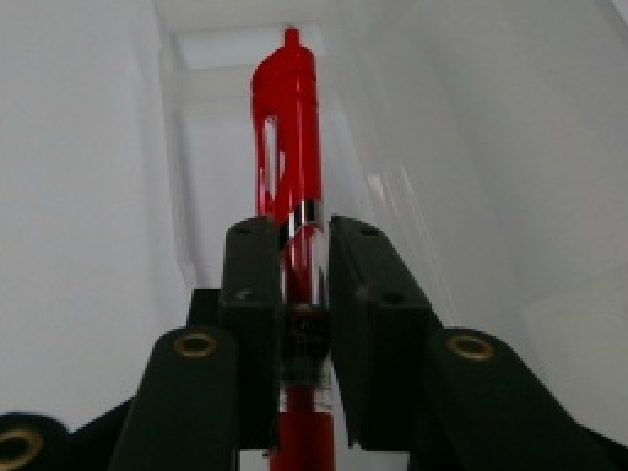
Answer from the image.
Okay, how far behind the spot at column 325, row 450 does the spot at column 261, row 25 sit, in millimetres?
142 mm
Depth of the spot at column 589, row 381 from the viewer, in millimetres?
126 mm
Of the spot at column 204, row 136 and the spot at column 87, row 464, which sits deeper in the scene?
The spot at column 204, row 136
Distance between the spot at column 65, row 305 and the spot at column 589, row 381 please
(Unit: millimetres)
144 mm
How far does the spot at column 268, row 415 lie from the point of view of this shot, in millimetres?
75 mm
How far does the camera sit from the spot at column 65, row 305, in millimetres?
161 mm
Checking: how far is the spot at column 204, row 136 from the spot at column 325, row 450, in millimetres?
140 mm
